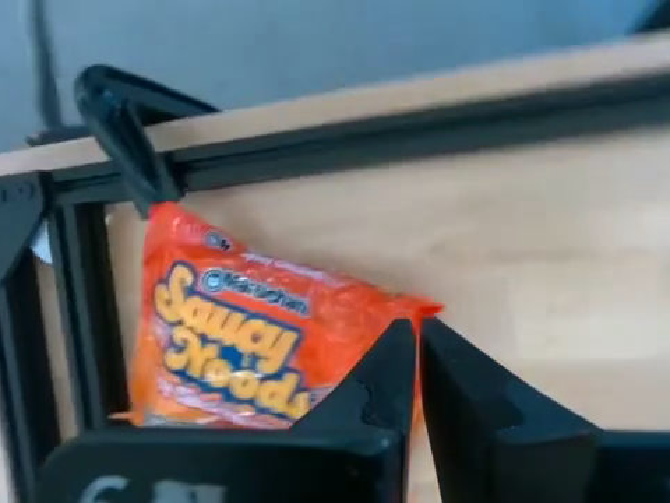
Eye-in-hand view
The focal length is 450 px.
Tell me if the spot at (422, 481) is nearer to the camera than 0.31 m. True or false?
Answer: True
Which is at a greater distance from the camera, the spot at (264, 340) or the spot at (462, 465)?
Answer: spot at (264, 340)
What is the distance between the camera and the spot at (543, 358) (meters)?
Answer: 0.198
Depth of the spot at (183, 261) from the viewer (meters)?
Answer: 0.208
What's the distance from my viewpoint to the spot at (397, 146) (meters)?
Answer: 0.193
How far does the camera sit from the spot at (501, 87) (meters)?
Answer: 0.188
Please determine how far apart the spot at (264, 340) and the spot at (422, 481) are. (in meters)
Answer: 0.107
